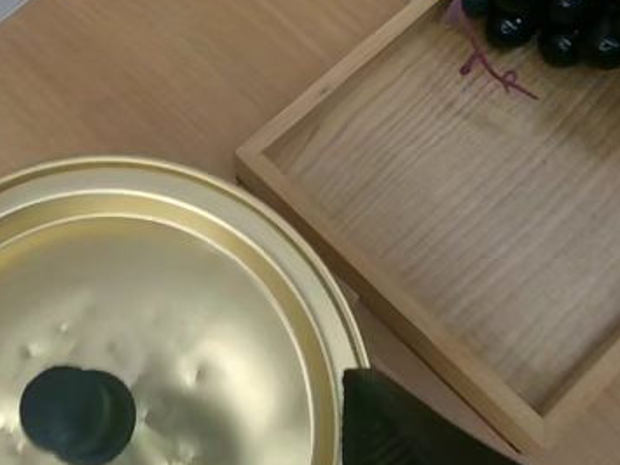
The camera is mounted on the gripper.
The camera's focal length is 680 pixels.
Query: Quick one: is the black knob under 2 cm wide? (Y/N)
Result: N
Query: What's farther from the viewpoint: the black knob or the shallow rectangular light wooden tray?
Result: The shallow rectangular light wooden tray
